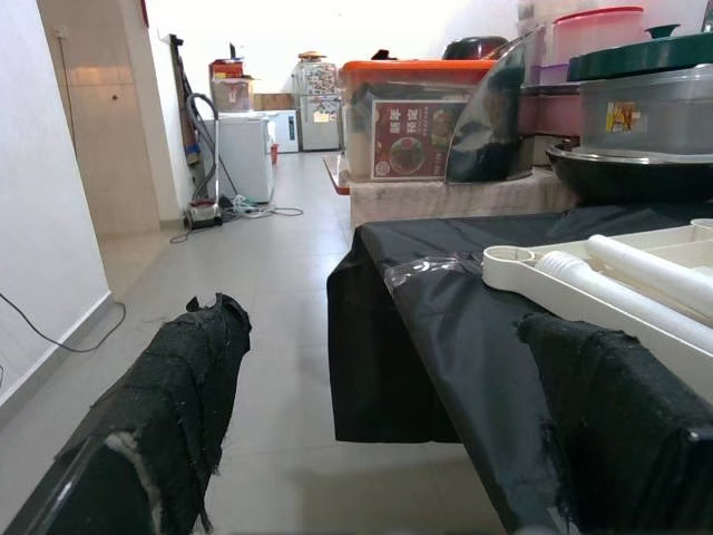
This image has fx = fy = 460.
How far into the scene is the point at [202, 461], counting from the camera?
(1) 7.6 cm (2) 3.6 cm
1
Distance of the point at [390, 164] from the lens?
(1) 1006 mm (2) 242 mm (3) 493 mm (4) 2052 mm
1
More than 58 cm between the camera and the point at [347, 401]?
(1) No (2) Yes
2
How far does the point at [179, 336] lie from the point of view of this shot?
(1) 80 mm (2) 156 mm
1
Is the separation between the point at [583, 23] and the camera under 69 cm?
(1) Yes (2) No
2
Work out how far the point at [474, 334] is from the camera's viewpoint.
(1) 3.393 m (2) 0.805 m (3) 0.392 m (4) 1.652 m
3
